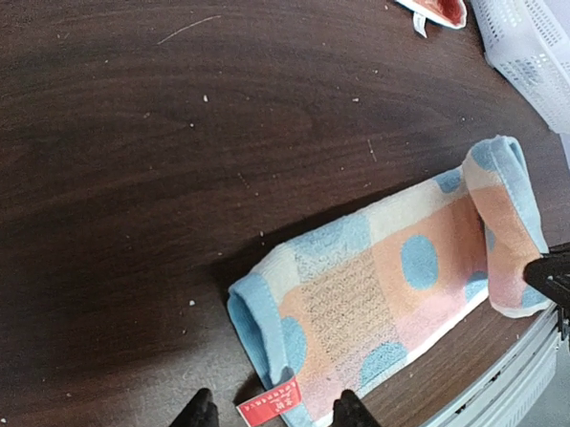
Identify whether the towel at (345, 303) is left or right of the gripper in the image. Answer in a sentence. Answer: In the photo, the towel at (345, 303) is found to the right of the gripper.
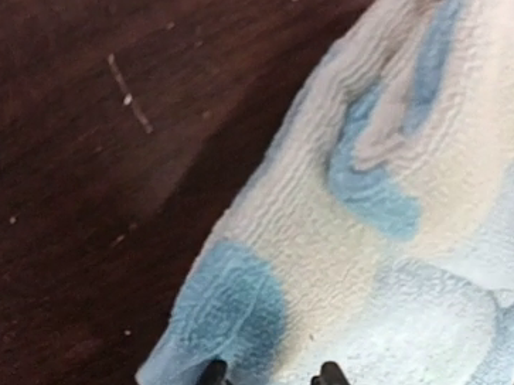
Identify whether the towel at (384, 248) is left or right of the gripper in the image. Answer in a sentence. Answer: In the photo, the towel at (384, 248) is found to the right of the gripper.
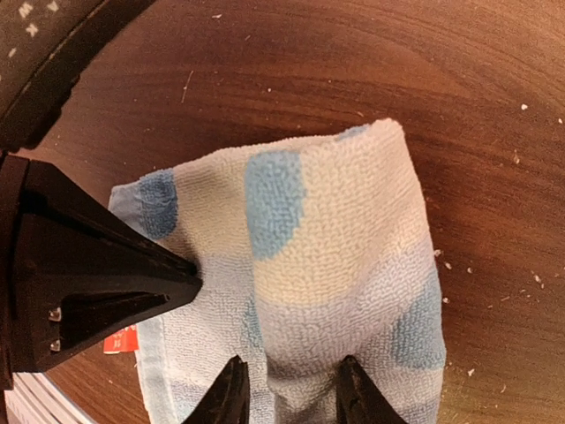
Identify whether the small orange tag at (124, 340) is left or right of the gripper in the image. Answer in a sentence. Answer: In the photo, the small orange tag at (124, 340) is found to the left of the gripper.
